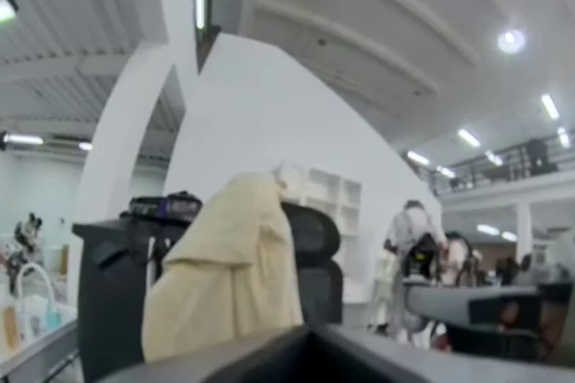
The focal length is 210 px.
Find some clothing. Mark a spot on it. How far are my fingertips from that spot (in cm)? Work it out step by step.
Where the fingertips would meet: at (320, 317), depth ≈ 11.0 cm
Clothing: at (227, 268), depth ≈ 30.8 cm
Ahead = object depth - fingertip depth = 30.8 - 11.0 = 19.8 cm
Right of the fingertips ≈ -13.0 cm
Down from the fingertips ≈ 2.0 cm
Straight-line distance = sqrt(ahead^2 + right^2 + down^2) = sqrt(19.8^2 + (-13.0)^2 + 2.0^2) = 23.8 cm
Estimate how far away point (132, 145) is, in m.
1.099
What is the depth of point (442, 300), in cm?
12.7
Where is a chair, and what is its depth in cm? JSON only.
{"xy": [320, 262], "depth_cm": 60.8}
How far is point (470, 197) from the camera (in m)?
4.254
